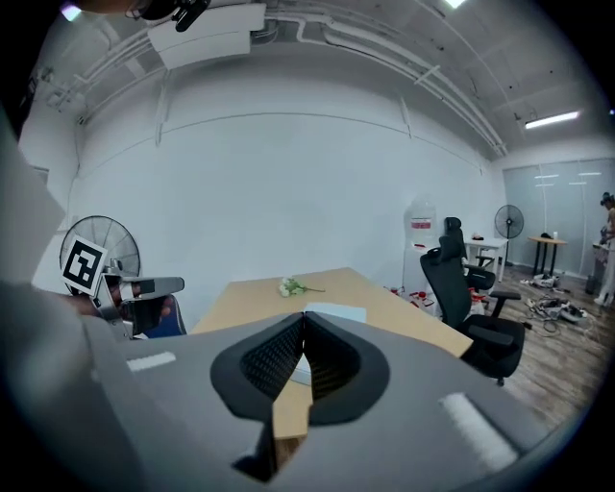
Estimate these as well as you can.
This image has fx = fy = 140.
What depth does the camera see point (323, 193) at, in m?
1.101
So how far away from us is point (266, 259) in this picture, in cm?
107.0
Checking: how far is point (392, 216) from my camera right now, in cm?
123.8
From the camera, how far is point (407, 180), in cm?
124.5
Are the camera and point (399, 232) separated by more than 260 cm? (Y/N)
N
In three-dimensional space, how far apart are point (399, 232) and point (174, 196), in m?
1.997
